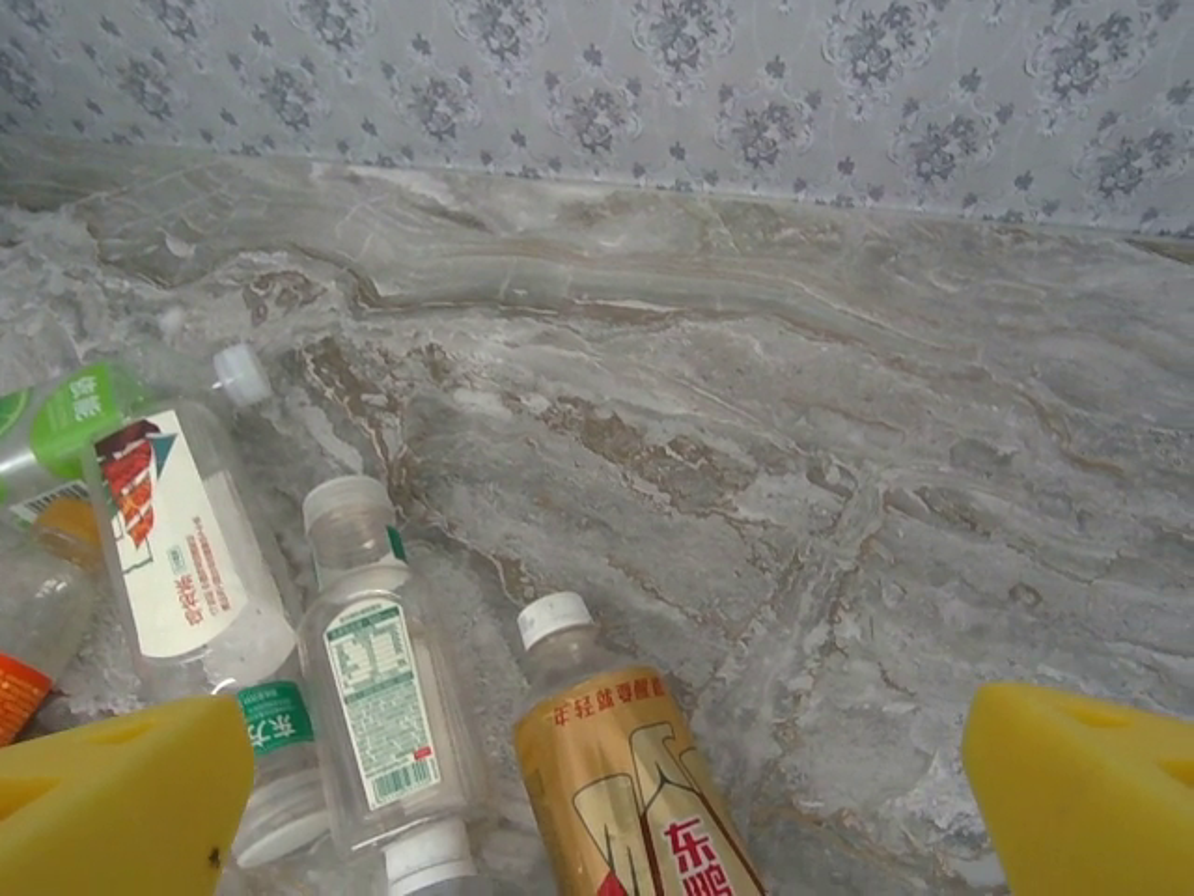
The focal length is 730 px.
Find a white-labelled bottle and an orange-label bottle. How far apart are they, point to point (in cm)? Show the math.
White-labelled bottle: pixel (400, 755), depth ≈ 26.0 cm
Orange-label bottle: pixel (631, 816), depth ≈ 24.0 cm
Offset across the image ≈ 8.3 cm
Depth offset = 26.0 - 24.0 = 2.0 cm
Distance = sqrt(offset across the image^2 + depth offset^2) = sqrt(8.3^2 + 2.0^2) = 8.5 cm
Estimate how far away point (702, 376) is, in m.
0.421
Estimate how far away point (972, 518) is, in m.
0.365
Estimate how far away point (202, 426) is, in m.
0.340
